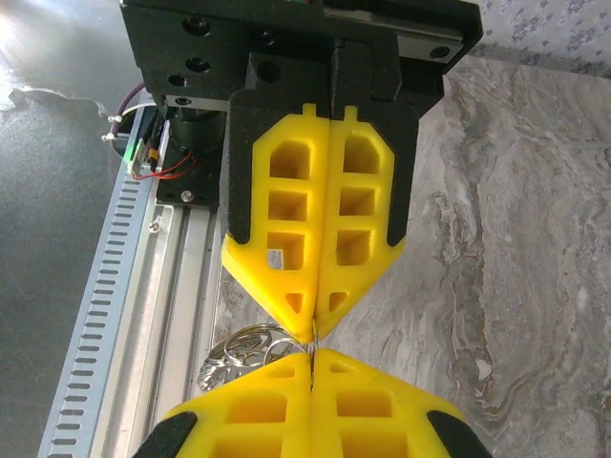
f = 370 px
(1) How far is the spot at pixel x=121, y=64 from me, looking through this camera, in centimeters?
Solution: The z-distance from the camera to the spot at pixel x=121, y=64 is 50.5 centimeters.
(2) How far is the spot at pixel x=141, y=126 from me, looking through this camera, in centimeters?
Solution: The z-distance from the camera to the spot at pixel x=141, y=126 is 47.2 centimeters.
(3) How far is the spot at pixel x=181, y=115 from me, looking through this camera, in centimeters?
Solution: The z-distance from the camera to the spot at pixel x=181, y=115 is 37.5 centimeters.
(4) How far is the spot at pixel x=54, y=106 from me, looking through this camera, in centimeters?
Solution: The z-distance from the camera to the spot at pixel x=54, y=106 is 45.8 centimeters.
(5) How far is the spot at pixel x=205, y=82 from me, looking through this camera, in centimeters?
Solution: The z-distance from the camera to the spot at pixel x=205, y=82 is 11.5 centimeters.
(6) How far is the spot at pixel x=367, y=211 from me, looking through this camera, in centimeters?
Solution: The z-distance from the camera to the spot at pixel x=367, y=211 is 10.7 centimeters.
